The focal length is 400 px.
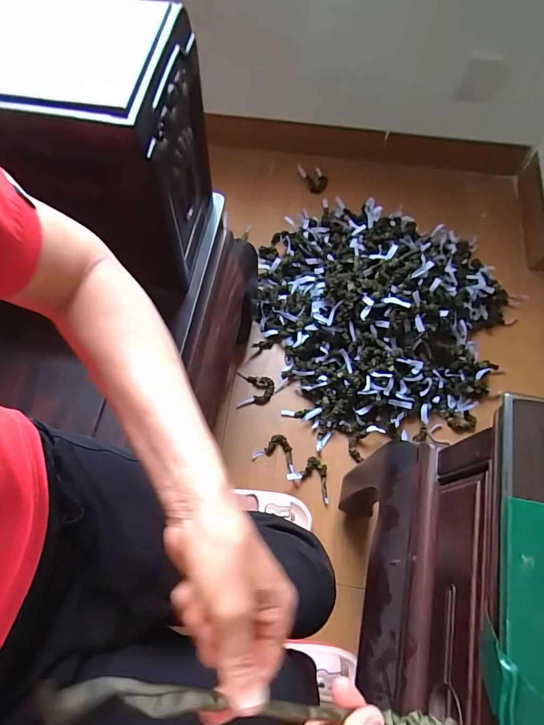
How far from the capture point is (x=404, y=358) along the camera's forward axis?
90.3cm

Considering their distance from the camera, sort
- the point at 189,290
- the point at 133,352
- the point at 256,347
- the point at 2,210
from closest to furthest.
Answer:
the point at 2,210 → the point at 133,352 → the point at 189,290 → the point at 256,347

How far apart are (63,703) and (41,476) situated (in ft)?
0.65

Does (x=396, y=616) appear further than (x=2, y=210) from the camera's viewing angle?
Yes

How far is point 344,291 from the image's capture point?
3.031 feet

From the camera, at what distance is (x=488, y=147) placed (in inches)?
47.82

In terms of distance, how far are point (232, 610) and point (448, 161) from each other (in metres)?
1.37

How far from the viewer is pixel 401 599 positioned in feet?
1.46

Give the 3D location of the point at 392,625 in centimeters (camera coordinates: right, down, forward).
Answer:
(14.1, 30.9, 43.6)

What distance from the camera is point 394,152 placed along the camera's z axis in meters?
1.24

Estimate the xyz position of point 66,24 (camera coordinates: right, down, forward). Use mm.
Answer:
(-284, -455, 595)

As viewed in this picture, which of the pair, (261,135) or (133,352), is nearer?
(133,352)

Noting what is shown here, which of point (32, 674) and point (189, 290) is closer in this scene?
point (32, 674)

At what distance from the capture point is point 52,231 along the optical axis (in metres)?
0.29

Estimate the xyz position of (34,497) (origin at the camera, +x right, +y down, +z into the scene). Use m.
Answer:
(-0.202, 0.116, 0.310)

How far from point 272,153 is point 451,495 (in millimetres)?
1115

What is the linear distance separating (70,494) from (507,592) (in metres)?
0.38

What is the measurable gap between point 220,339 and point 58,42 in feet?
1.58

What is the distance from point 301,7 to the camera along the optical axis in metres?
0.58

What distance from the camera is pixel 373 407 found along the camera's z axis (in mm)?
924

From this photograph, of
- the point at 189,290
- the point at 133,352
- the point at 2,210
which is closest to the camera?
the point at 2,210

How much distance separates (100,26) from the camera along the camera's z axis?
0.57m

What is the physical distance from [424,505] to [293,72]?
2.672 ft
